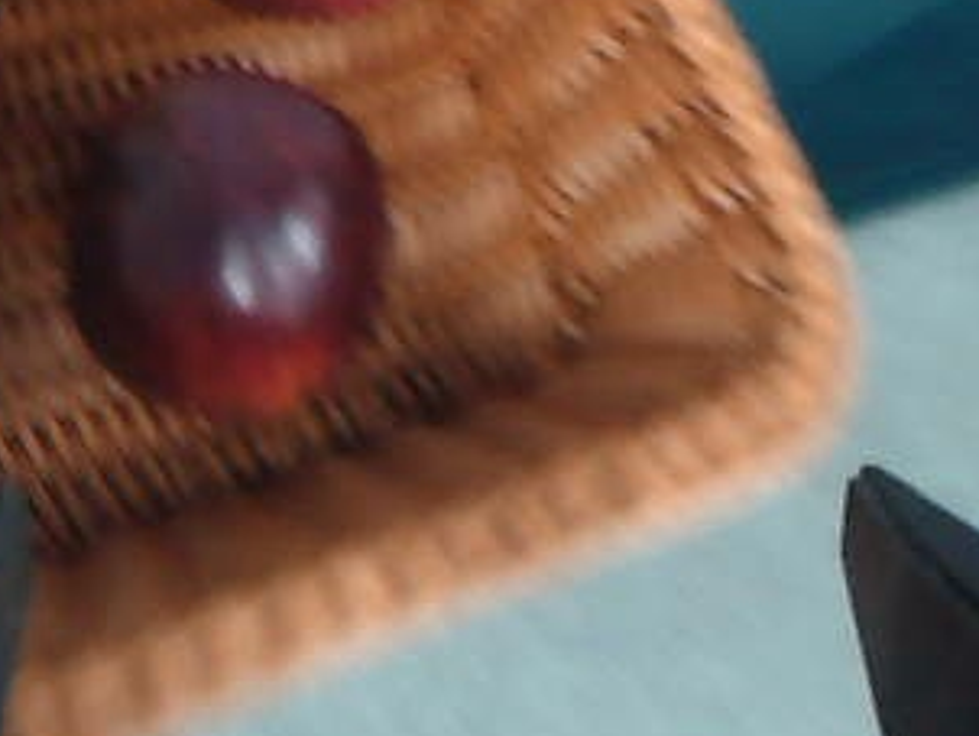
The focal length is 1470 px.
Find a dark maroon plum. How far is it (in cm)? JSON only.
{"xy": [235, 228], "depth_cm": 24.2}
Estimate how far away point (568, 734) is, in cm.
29.4
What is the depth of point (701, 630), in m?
0.306
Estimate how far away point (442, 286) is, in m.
0.311
